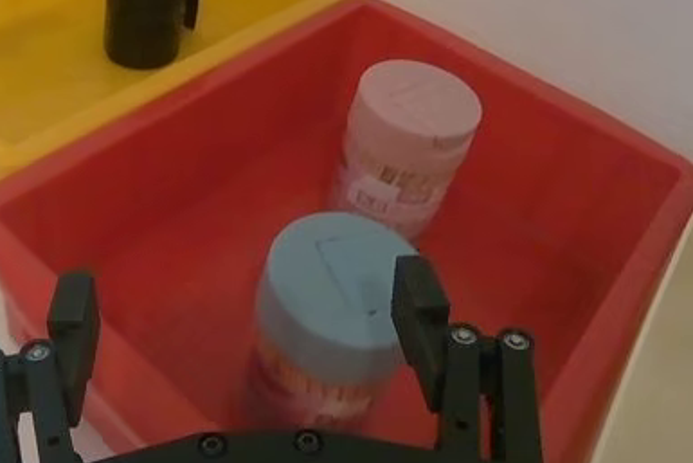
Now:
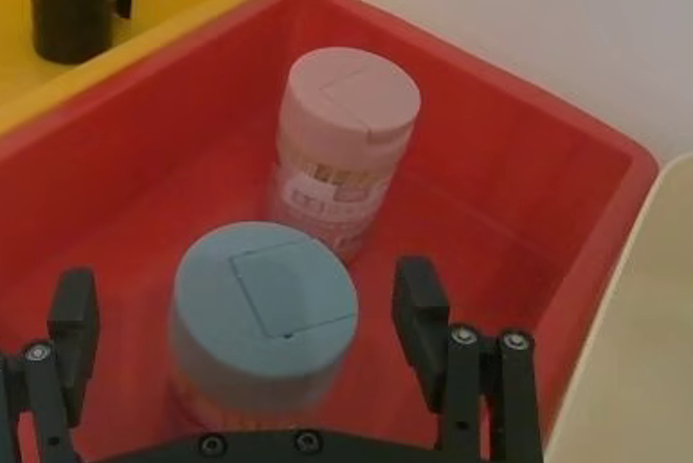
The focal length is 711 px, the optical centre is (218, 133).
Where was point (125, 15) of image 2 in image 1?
[189, 26]
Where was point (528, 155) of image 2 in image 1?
[578, 167]
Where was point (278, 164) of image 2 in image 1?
[344, 166]
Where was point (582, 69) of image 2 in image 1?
[629, 89]
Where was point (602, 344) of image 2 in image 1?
[646, 349]
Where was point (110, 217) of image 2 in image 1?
[183, 211]
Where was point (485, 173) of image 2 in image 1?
[535, 184]
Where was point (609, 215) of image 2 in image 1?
[659, 223]
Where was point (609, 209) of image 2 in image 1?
[659, 218]
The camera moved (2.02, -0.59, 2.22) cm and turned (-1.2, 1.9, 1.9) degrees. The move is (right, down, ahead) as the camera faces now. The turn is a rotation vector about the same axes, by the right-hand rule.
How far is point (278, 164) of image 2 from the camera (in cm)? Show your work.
In image 1: (344, 166)
Lens distortion: small
Without the rotation = (344, 166) rotated by (1.2, -1.9, -1.9) degrees = (321, 147)
Parallax in x = 321 - 278 = 43 px
Pixels from centre = 321 - 218 = 103 px
Depth = (focal length * move right - pixels from centre * move ahead) / parallax = (711 * 2.02 - 103 * 2.22) / 43 = (1436.22 - 228.66) / 43 = 1207.56 / 43 = 28.1 cm
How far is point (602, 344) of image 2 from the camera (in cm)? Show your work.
In image 1: (646, 349)
Lens distortion: small
Without the rotation = (646, 349) rotated by (1.2, -1.9, -1.9) degrees = (619, 315)
Parallax in y = 315 - 344 = -29 px
Pixels from centre = 315 - 133 = 182 px
Depth = (focal length * move down - pixels from centre * move ahead) / parallax = (711 * (-0.59) - 182 * 2.22) / (-29) = (-419.49 - 404.04) / (-29) = -823.53 / (-29) = 28.4 cm
